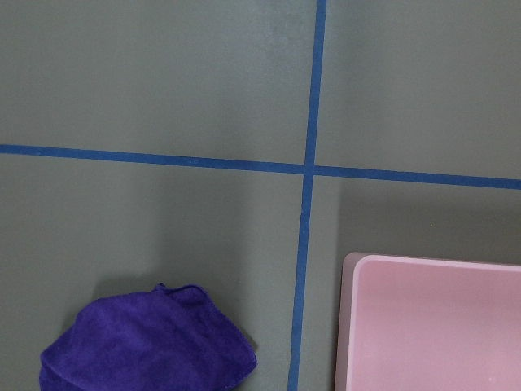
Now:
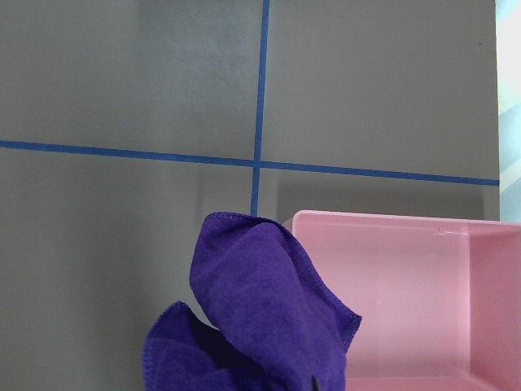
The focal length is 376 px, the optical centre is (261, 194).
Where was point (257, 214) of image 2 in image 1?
[308, 241]
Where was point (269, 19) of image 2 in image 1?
out of view
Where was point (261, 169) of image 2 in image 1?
[315, 178]
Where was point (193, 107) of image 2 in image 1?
[222, 92]
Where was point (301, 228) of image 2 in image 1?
[373, 263]
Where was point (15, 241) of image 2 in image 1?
[11, 266]
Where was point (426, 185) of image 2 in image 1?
out of view
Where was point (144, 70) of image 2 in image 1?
[159, 45]
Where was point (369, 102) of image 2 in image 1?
[488, 72]
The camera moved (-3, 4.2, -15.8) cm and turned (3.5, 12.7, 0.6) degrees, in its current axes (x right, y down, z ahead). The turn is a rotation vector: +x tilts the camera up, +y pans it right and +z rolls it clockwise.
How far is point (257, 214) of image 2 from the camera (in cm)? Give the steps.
In image 1: (308, 241)
Lens distortion: small
With the camera's turn undone = (308, 241) rotated by (-3.5, -12.7, -0.6) degrees = (225, 264)
Parallax in y = 264 - 214 = 50 px
Pixels from centre = 264 - 194 = 70 px
Depth = (focal length * move down - pixels from centre * move ahead) / parallax = (376 * 4.2 - 70 * (-15.8)) / 50 = (1579.2 - (-1106)) / 50 = 2685.2 / 50 = 53.7 cm
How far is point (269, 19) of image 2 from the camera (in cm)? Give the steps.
In image 1: out of view, so can't triangulate
Depth by eye ≈ 57.0 cm
